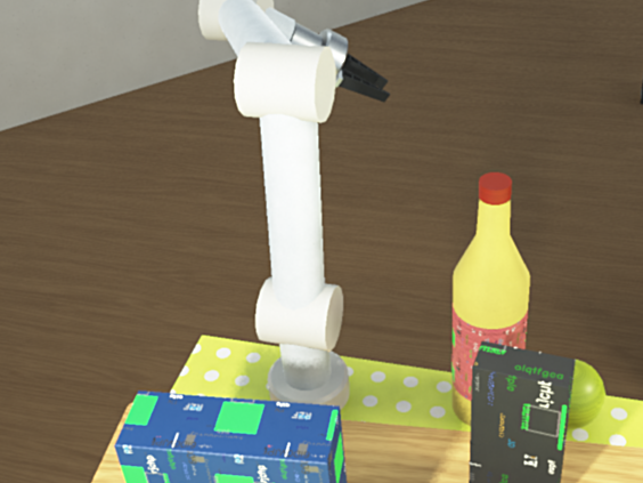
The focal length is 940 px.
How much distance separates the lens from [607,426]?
1012 millimetres

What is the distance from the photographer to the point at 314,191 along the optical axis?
915 millimetres

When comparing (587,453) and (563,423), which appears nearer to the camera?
(563,423)

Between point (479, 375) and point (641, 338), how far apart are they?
1.666 m

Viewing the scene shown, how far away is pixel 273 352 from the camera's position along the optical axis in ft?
3.753

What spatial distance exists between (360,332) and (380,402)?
4.631 ft

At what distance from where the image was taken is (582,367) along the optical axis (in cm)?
99.0

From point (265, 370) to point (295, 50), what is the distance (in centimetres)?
42.7

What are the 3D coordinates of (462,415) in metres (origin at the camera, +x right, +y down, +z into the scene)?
(0.154, 0.190, 1.027)

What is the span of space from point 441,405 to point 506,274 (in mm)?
219

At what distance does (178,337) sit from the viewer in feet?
8.258

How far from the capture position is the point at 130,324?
2572mm

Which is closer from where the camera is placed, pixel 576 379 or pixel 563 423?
pixel 563 423

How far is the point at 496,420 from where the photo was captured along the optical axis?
885 mm

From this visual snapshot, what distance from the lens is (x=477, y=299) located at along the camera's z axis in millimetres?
913

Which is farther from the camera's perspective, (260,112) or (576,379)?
(576,379)

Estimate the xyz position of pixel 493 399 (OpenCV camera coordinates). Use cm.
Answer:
(15.9, 14.6, 86.9)
